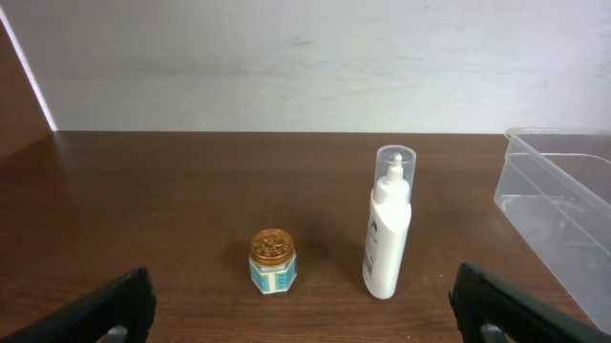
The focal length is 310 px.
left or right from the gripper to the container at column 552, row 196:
right
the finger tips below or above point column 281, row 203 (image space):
below
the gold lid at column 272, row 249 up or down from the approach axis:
down
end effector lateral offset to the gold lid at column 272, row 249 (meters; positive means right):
-0.030
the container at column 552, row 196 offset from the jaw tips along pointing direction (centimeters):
19.8
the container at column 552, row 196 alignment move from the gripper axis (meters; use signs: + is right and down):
0.249, 0.087
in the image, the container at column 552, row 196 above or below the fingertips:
above
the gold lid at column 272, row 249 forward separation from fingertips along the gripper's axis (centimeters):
14.6
